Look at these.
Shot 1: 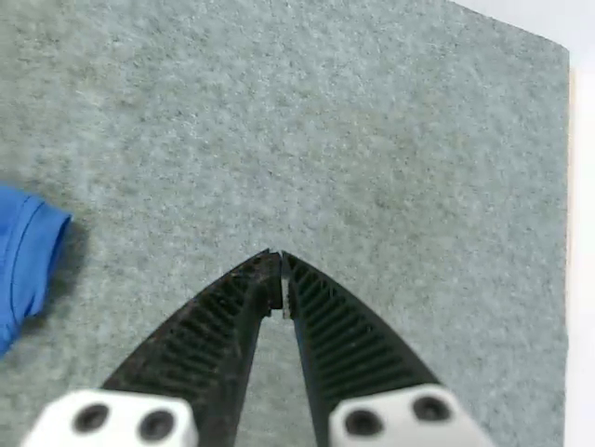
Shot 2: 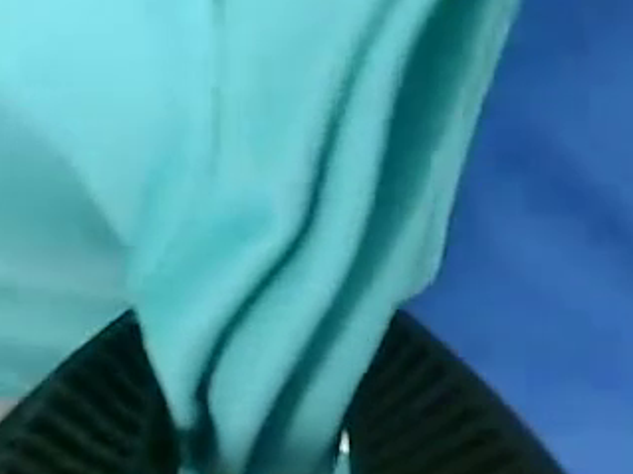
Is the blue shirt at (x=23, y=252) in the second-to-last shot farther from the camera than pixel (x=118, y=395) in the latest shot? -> Yes
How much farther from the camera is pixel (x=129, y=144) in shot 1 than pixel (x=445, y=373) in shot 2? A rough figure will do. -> 16 cm
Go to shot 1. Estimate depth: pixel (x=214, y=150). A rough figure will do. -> 29 cm
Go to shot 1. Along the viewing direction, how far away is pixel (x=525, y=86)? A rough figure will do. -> 41 cm
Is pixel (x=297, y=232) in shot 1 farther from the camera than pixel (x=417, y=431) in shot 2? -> Yes
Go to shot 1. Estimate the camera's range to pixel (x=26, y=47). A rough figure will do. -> 26 cm
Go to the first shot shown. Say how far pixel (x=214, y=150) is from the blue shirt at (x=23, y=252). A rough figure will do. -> 13 cm
